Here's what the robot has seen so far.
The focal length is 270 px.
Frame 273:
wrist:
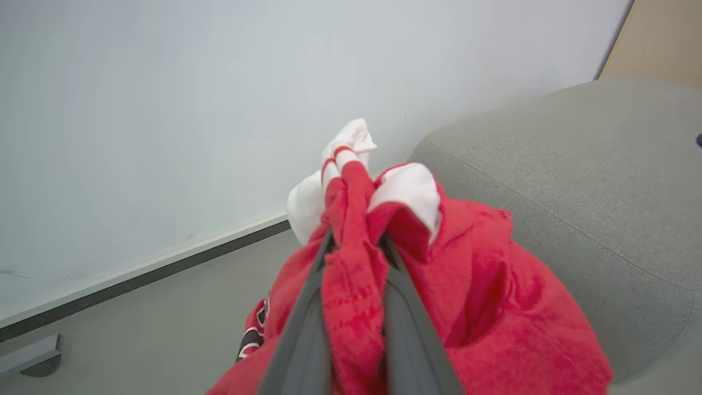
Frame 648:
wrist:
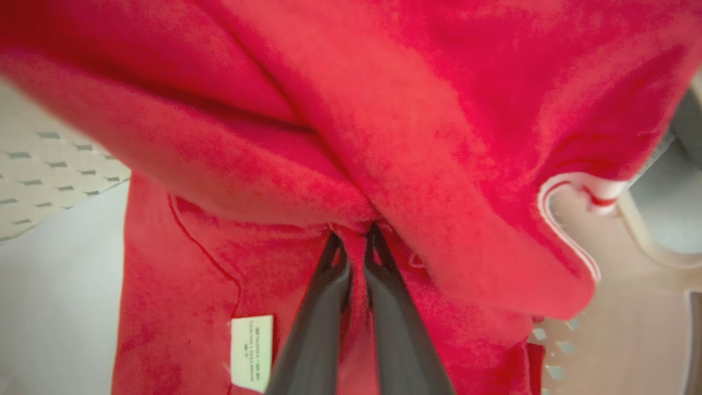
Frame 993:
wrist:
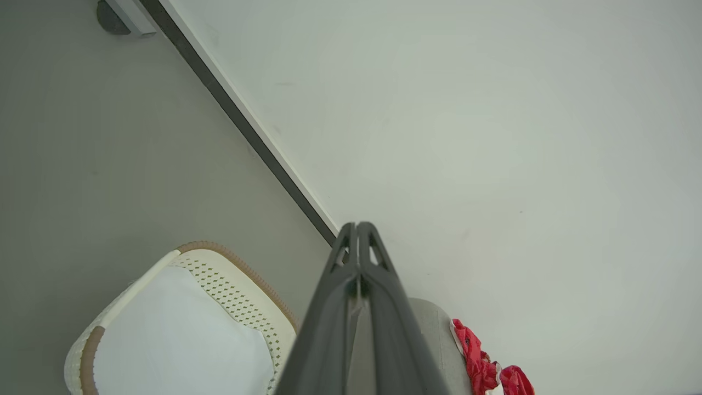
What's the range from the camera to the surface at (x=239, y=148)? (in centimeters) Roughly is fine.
73 cm
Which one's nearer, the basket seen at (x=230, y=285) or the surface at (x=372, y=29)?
The basket seen at (x=230, y=285)
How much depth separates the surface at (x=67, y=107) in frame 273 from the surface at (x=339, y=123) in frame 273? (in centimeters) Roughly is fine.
30 cm
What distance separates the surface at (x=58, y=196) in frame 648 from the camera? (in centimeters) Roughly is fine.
13 cm
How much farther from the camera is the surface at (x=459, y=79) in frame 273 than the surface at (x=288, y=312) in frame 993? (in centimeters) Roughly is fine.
40 cm
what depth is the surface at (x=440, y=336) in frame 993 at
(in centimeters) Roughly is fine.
64 cm
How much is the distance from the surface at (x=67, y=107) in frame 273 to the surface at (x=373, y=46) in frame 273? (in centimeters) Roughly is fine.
64 cm
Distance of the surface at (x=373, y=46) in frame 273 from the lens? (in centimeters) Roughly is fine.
67 cm
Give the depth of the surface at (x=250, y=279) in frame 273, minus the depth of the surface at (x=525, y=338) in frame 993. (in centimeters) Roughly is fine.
-37 cm
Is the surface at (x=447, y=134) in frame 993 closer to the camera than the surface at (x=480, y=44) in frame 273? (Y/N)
Y
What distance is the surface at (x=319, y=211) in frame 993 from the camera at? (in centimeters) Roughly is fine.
87 cm
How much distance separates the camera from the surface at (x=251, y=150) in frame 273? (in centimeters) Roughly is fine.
66 cm
